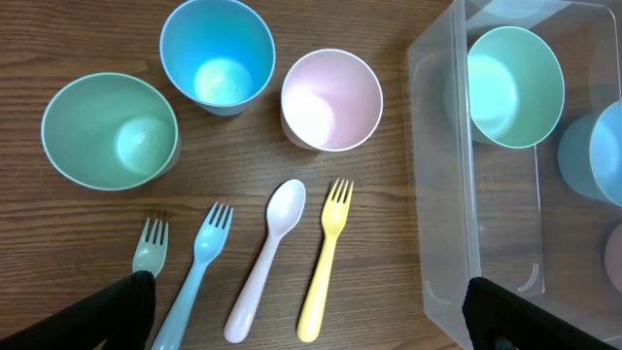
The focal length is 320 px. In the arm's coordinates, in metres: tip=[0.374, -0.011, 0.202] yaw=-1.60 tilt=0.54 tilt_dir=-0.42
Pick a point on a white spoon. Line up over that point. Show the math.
White spoon: at (286, 205)
Where the gripper would land: (261, 218)
Gap right in the picture ≈ 0.022 m
Gap up in the picture ≈ 0.013 m
Picture right, in the arm's axes = (cos(yaw), sin(yaw)) = (cos(-1.60), sin(-1.60)) = (-0.029, -1.000)
Picture up, in the arm's axes = (-sin(yaw), cos(yaw)) = (1.000, -0.029)
Move = gap right × picture right + gap up × picture up = 0.022 × (-0.029, -1.000) + 0.013 × (1.000, -0.029) = (0.012, -0.022) m
Target = tip + move = (0.374, -0.011) + (0.012, -0.022) = (0.386, -0.033) m
Length of the move = √(0.012² + (-0.022)²) = 0.025 m
Lined up already (within 0.02 m)? 0.025 ≥ 0.02, so no
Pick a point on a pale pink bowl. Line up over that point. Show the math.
Pale pink bowl: at (331, 93)
Where the gripper would land: (261, 218)
Gap right in the picture ≈ 0.060 m
Gap up in the picture ≈ 0.116 m
Picture right, in the arm's axes = (cos(yaw), sin(yaw)) = (cos(-1.60), sin(-1.60)) = (-0.029, -1.000)
Picture up, in the arm's axes = (-sin(yaw), cos(yaw)) = (1.000, -0.029)
Move = gap right × picture right + gap up × picture up = 0.060 × (-0.029, -1.000) + 0.116 × (1.000, -0.029) = (0.114, -0.063) m
Target = tip + move = (0.374, -0.011) + (0.114, -0.063) = (0.488, -0.074) m
Length of the move = √(0.114² + (-0.063)²) = 0.130 m
Lined up already (within 0.02 m)? 0.130 ≥ 0.02, so no
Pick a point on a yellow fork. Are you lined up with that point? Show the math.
Yellow fork: at (335, 209)
Where the gripper would land: (261, 218)
Gap right in the picture ≈ 0.071 m
Gap up in the picture ≈ 0.009 m
Picture right, in the arm's axes = (cos(yaw), sin(yaw)) = (cos(-1.60), sin(-1.60)) = (-0.029, -1.000)
Picture up, in the arm's axes = (-sin(yaw), cos(yaw)) = (1.000, -0.029)
Move = gap right × picture right + gap up × picture up = 0.071 × (-0.029, -1.000) + 0.009 × (1.000, -0.029) = (0.007, -0.071) m
Target = tip + move = (0.374, -0.011) + (0.007, -0.071) = (0.381, -0.082) m
Length of the move = √(0.007² + (-0.071)²) = 0.071 m
Lined up (within 0.02 m)? 0.071 ≥ 0.02, so no
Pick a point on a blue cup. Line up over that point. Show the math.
Blue cup: at (217, 42)
Where the gripper would land: (261, 218)
Gap right in the picture ≈ -0.042 m
Gap up in the picture ≈ 0.152 m
Picture right, in the arm's axes = (cos(yaw), sin(yaw)) = (cos(-1.60), sin(-1.60)) = (-0.029, -1.000)
Picture up, in the arm's axes = (-sin(yaw), cos(yaw)) = (1.000, -0.029)
Move = gap right × picture right + gap up × picture up = -0.042 × (-0.029, -1.000) + 0.152 × (1.000, -0.029) = (0.153, 0.038) m
Target = tip + move = (0.374, -0.011) + (0.153, 0.038) = (0.527, 0.027) m
Length of the move = √(0.153² + 0.038²) = 0.158 m
Lined up already (within 0.02 m)? 0.158 ≥ 0.02, so no
